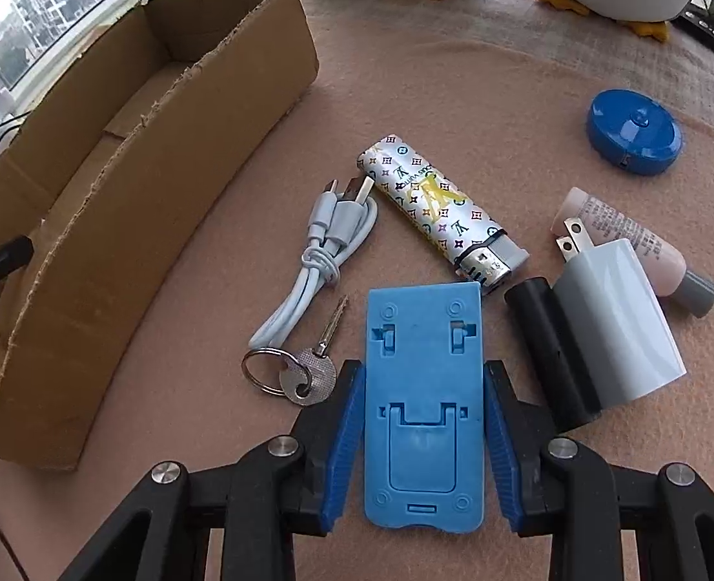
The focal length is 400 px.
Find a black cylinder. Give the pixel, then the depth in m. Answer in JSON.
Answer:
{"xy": [540, 337], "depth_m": 0.115}

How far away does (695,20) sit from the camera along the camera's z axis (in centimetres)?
17.0

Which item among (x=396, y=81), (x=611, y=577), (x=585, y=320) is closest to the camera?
(x=611, y=577)

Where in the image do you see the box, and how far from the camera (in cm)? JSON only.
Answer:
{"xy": [162, 130], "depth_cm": 13.0}

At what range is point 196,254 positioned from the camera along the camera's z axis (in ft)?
0.57

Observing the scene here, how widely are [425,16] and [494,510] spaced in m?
0.28

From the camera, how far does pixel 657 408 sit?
107 millimetres

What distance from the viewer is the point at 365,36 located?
219 mm

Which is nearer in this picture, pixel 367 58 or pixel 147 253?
pixel 147 253

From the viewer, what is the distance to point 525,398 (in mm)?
122

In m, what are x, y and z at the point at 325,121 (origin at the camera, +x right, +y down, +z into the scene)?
(-0.019, -0.086, 0.192)

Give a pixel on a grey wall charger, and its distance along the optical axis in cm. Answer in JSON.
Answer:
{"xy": [614, 331], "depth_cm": 9.3}

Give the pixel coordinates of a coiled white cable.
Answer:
(323, 260)

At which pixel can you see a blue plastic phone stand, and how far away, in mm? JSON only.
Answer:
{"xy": [423, 337], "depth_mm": 117}

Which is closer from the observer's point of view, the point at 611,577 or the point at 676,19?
the point at 611,577

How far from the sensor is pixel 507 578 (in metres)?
0.10

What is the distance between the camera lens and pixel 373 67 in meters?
0.20

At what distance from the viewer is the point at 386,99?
0.19 metres

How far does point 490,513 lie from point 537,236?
0.10 metres

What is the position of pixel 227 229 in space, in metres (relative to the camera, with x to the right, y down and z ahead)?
(-0.060, -0.027, 0.177)

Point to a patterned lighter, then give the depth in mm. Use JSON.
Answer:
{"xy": [439, 214], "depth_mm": 144}

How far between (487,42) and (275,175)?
0.497 ft

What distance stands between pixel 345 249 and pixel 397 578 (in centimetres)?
12.0
